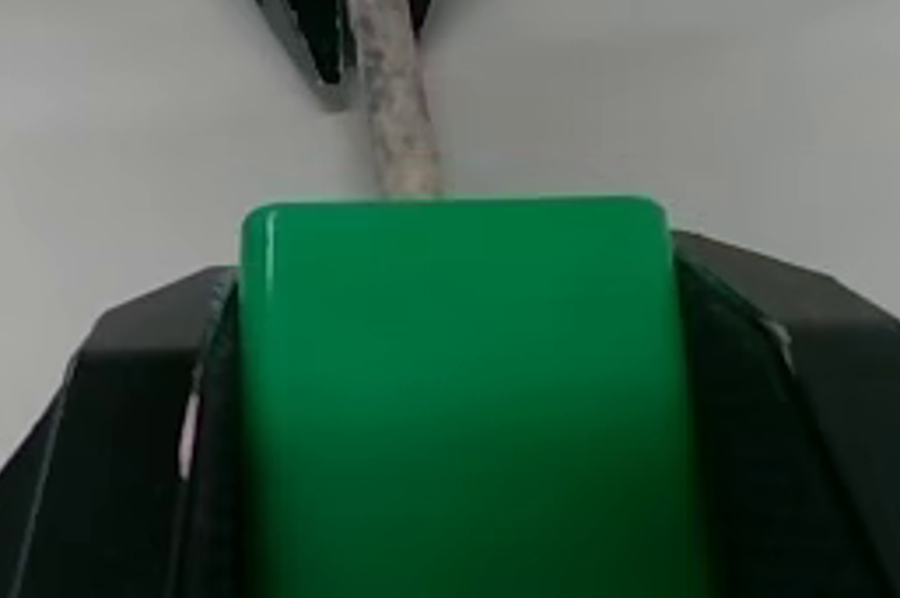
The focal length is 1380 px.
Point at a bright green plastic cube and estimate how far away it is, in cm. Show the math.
Position in the image: (467, 365)
Endpoints: (248, 459), (693, 447)
Span in pixels = sqrt((693 - 248)**2 + (459 - 447)**2) = 445 px
Real span ~ 2.6 cm
Depth = focal length * real span / span in pixels = 1380 * 2.6 / 445 = 8.1 cm
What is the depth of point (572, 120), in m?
0.121
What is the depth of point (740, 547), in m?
0.075
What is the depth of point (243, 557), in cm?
7.7
